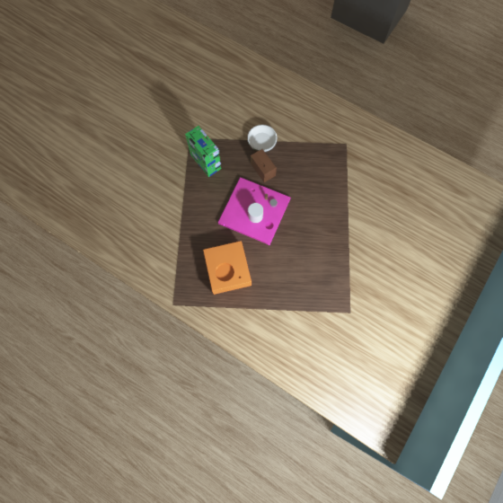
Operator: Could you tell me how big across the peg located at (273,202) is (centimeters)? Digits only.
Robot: 1.8
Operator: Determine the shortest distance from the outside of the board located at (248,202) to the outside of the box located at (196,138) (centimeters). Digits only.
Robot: 5.6
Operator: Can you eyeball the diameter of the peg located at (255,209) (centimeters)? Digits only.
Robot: 3.4
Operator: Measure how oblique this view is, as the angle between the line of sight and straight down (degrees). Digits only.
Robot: 17
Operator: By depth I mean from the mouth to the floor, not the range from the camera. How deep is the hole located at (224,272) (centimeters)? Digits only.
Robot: 1.3
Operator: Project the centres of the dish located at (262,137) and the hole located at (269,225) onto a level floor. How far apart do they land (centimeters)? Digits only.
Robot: 23.1
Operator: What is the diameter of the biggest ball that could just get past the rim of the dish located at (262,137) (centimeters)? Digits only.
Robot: 6.9
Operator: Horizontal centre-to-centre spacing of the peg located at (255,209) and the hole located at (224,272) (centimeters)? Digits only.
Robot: 16.0
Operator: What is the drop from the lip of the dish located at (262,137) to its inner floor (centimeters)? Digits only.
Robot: 1.7
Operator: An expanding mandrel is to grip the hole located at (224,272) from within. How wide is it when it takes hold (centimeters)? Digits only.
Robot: 4.2
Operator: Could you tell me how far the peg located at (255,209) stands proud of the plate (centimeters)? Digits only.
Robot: 3.9
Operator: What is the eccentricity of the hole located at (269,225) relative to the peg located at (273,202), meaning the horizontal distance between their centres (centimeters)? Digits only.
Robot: 5.6
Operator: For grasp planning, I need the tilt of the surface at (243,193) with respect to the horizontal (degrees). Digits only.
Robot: 0
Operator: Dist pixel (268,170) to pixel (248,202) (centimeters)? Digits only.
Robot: 9.0
